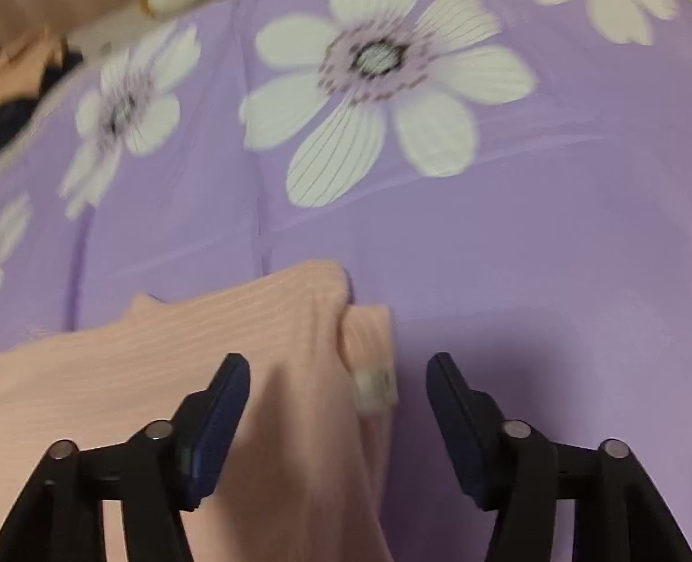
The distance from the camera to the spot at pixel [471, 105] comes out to 0.21 m.
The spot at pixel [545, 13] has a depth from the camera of 0.23 m.
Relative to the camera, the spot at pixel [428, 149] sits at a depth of 0.21 m.
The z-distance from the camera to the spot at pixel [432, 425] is 0.13 m.
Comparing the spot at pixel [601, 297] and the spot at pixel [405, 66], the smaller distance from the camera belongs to the spot at pixel [601, 297].
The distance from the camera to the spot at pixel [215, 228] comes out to 0.22 m.
